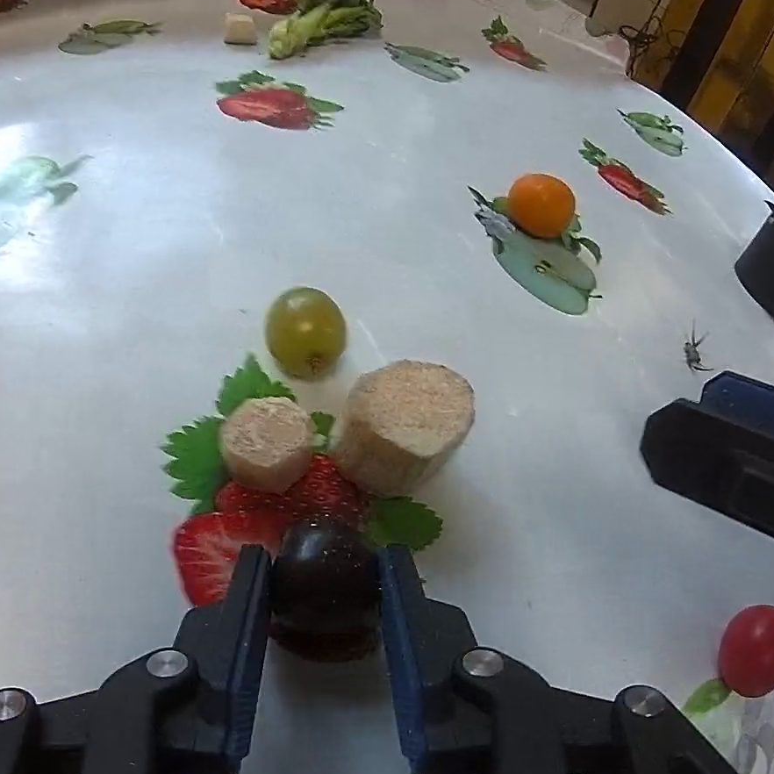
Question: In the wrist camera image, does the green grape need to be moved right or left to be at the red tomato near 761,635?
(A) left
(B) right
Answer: (B) right

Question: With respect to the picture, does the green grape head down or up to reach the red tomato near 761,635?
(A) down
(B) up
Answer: (A) down

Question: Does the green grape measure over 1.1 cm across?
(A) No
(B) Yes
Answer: (B) Yes

